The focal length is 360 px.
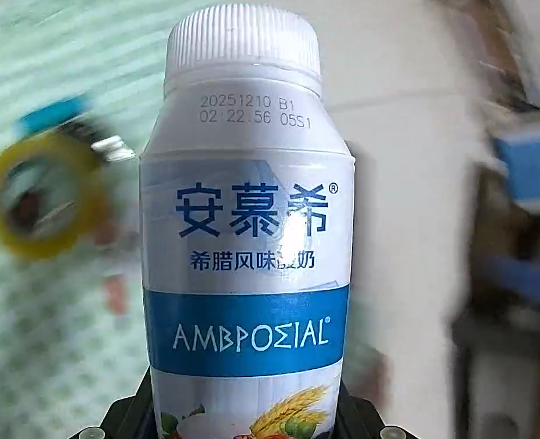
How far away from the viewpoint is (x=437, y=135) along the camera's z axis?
83.8 centimetres

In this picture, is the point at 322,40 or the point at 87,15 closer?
the point at 87,15

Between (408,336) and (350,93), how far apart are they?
1.671 feet

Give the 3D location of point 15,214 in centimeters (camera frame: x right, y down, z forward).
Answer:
(-28.0, -1.6, 32.8)

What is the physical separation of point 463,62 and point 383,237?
589 mm

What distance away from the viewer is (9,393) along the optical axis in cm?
29.5

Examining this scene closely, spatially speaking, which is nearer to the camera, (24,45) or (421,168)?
(24,45)

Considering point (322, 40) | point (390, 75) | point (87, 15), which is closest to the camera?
point (87, 15)

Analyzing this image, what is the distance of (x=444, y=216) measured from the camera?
2.697 ft

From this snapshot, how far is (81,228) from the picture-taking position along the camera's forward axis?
37.2 cm

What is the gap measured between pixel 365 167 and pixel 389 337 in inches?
13.21

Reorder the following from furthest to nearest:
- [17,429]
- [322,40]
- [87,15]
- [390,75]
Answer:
[390,75]
[322,40]
[87,15]
[17,429]

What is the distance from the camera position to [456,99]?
3.071ft

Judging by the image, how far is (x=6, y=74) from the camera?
317 millimetres

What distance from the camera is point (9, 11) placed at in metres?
0.31

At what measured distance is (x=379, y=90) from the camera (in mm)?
710

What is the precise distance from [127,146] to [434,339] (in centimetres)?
75.0

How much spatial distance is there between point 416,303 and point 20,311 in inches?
28.64

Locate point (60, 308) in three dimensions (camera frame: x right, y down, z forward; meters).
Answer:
(-0.237, 0.093, 0.347)

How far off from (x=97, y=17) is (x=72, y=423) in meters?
0.52

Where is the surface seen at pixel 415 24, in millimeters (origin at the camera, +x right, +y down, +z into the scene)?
(418, -572, 861)

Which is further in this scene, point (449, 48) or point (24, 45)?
point (449, 48)

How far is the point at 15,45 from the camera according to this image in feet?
1.05
